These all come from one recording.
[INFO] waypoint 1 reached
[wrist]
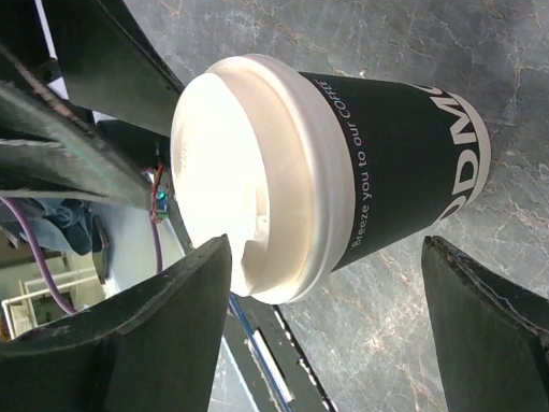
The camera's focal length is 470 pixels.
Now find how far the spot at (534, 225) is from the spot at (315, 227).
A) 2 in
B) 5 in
B
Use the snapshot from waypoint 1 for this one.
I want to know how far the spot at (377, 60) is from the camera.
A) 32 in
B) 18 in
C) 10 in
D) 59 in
C
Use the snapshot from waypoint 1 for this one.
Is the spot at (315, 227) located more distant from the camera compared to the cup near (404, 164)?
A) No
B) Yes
A
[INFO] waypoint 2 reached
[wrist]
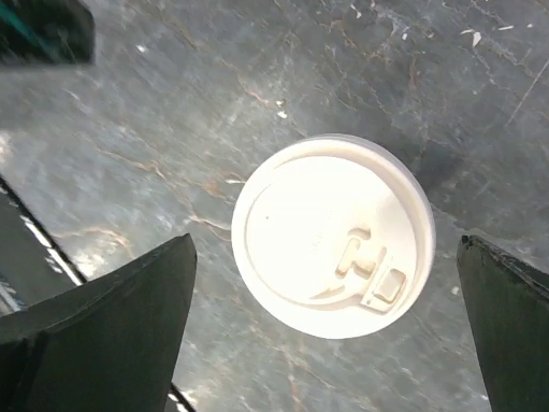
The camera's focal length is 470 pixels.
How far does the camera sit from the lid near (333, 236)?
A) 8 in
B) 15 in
A
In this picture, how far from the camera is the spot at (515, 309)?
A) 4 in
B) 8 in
A
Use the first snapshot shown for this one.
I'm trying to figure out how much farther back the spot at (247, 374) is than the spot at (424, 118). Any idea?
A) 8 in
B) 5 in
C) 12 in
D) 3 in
C
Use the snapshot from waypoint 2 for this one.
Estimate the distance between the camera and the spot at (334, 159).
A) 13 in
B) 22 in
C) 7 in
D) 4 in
C
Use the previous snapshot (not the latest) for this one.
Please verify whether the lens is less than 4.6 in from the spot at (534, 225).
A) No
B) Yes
A
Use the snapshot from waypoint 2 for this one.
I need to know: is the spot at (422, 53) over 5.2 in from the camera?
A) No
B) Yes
B
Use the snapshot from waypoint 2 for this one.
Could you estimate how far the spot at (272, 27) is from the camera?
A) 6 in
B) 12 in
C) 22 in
B
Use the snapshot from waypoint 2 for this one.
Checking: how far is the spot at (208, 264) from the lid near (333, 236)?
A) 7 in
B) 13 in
A
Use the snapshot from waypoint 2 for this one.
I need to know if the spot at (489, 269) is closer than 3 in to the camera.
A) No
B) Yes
A
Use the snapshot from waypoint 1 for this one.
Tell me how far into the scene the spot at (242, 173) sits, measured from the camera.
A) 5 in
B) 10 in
A
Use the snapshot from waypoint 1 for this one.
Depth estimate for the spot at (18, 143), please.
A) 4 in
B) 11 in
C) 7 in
C
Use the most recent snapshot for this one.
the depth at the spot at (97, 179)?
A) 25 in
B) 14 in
B
